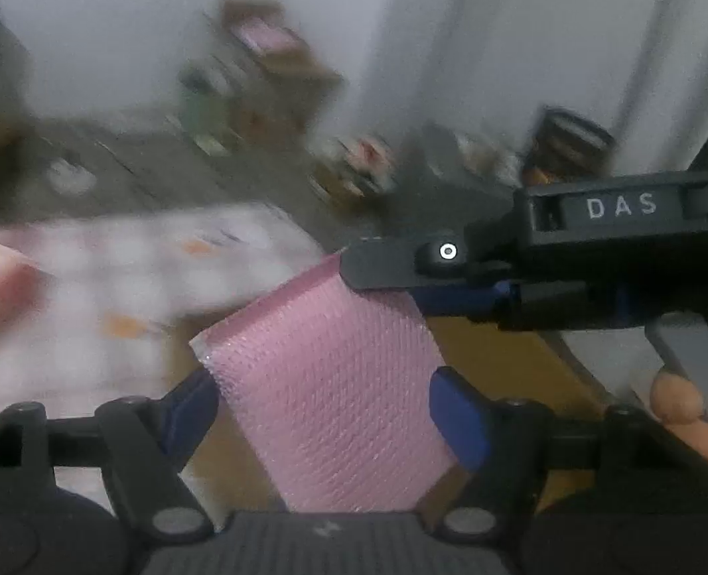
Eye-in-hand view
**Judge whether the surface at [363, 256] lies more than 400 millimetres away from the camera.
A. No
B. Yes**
A.

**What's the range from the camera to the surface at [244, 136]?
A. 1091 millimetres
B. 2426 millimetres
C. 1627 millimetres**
C.

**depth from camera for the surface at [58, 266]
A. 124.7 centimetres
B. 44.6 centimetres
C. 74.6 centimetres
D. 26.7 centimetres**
B.

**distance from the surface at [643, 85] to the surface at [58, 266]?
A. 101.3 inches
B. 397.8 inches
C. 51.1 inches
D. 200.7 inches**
C.

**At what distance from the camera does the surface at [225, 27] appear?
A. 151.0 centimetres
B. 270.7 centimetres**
A.

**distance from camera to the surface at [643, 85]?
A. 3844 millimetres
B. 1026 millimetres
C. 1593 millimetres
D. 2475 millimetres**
B.

